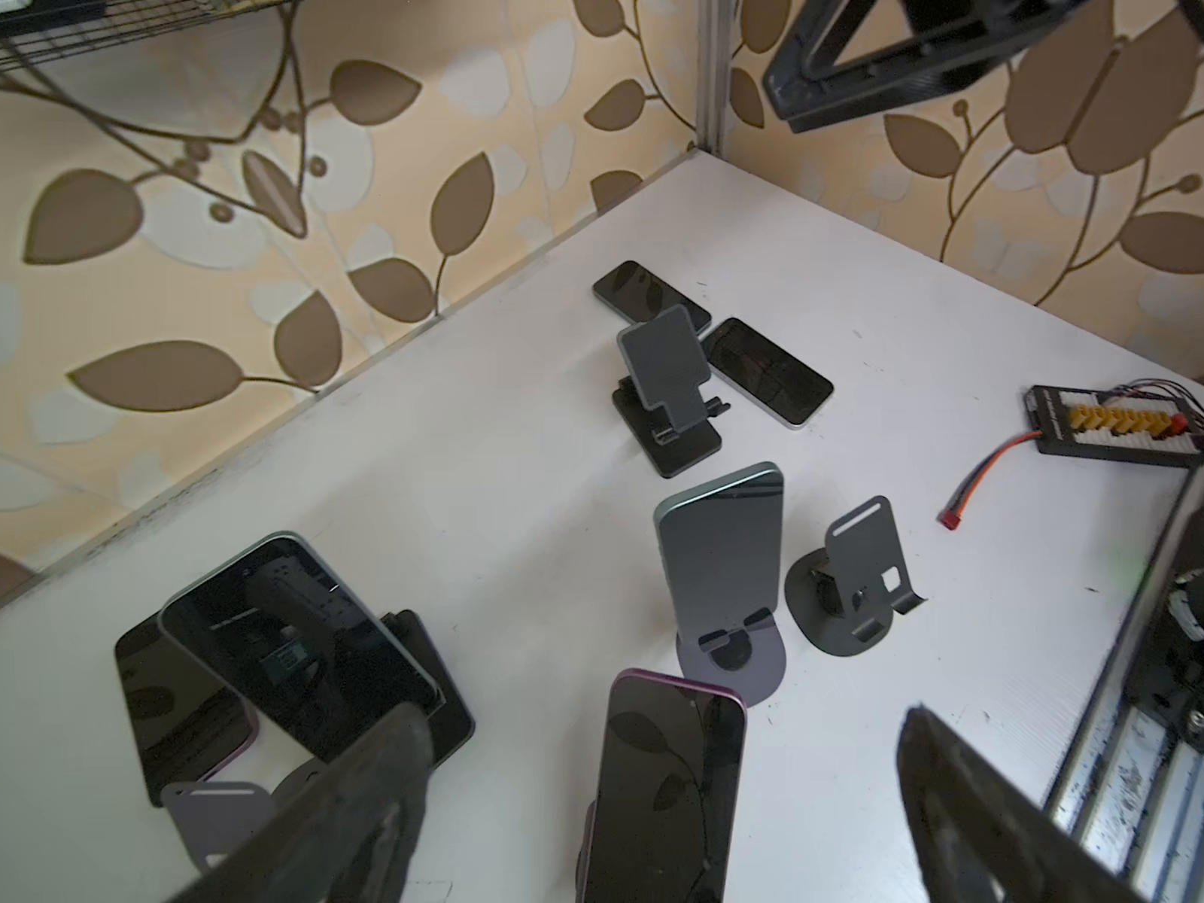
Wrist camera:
Longest side of the dark phone at (748, 359) — how long?

142 mm

If you stretched a string from the dark phone at (748, 359) straight to the purple-edged phone at (658, 844), how long would it be?

414 mm

Which sits closer to the camera, the dark phone at (748, 359) or the purple-edged phone at (658, 844), in this frame?

The purple-edged phone

